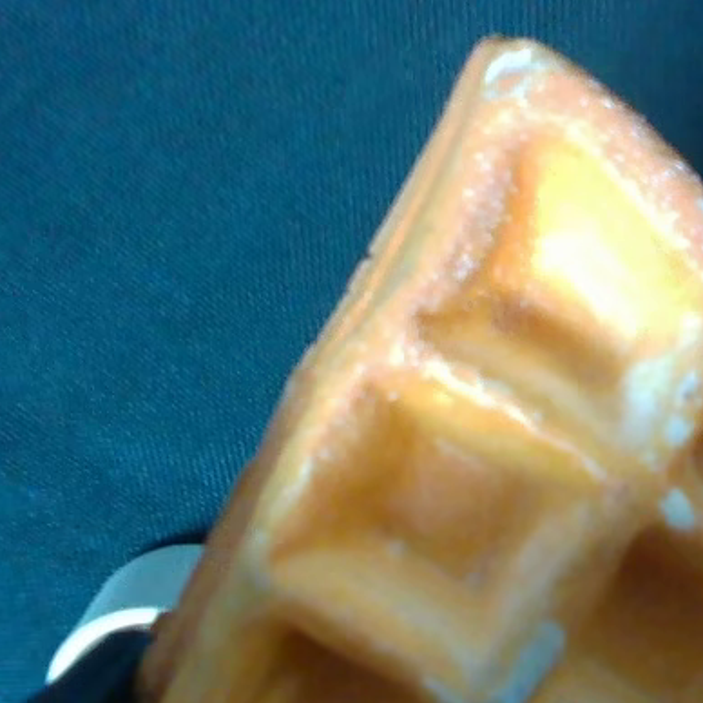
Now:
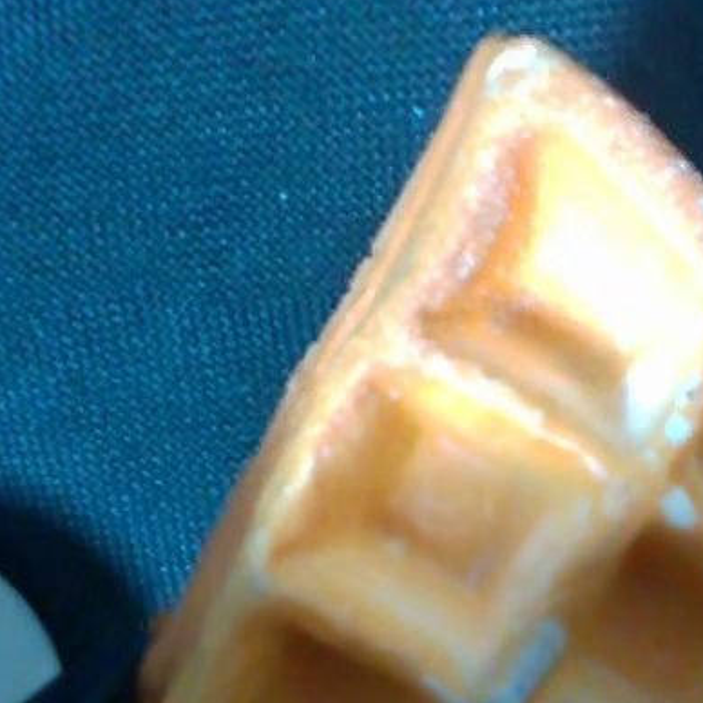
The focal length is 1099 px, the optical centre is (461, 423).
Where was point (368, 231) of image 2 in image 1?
hidden
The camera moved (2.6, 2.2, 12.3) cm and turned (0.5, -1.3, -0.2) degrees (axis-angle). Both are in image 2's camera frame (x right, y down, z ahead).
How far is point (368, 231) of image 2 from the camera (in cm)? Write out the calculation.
Same point in image 1: hidden, so can't triangulate
Depth ~ 14.9 cm
